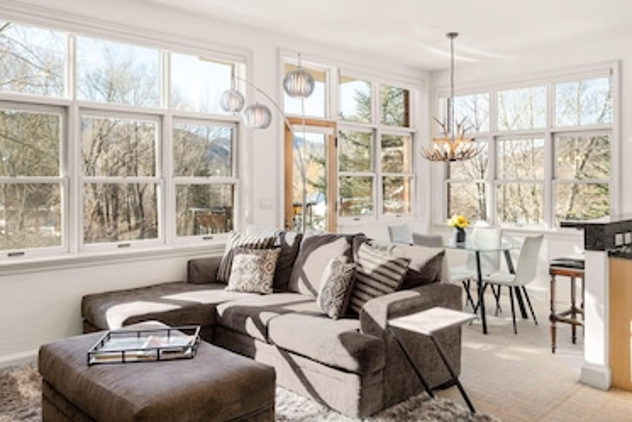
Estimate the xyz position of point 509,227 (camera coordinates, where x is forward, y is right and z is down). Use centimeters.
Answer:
(661, 238, 21)

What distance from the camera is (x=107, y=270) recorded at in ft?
15.6

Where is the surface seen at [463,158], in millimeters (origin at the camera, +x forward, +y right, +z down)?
(5640, 1544, -548)

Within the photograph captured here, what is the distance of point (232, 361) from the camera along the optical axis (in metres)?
2.73

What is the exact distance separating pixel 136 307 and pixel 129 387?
5.32 feet

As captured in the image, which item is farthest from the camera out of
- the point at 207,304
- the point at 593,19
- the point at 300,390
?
the point at 593,19

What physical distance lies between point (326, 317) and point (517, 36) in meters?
3.74

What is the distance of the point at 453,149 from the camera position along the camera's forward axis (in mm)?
5600

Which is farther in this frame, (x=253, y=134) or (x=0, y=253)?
(x=253, y=134)

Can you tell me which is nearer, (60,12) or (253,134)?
(60,12)

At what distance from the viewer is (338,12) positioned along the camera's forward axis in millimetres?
4992

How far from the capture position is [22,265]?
170 inches

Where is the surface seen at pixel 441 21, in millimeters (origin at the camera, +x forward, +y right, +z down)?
(5175, 1207, -1812)

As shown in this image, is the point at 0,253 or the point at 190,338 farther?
the point at 0,253

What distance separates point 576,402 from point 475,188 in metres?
4.07

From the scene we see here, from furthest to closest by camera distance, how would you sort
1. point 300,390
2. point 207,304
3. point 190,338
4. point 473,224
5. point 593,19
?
point 473,224 → point 593,19 → point 207,304 → point 300,390 → point 190,338

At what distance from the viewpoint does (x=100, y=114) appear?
4763 mm

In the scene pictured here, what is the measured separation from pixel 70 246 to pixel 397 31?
360cm

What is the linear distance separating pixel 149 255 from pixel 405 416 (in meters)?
2.74

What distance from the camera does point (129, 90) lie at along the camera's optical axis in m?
4.92

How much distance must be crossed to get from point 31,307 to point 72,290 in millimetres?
299

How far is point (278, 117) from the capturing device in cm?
572

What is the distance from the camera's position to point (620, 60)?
5.54m
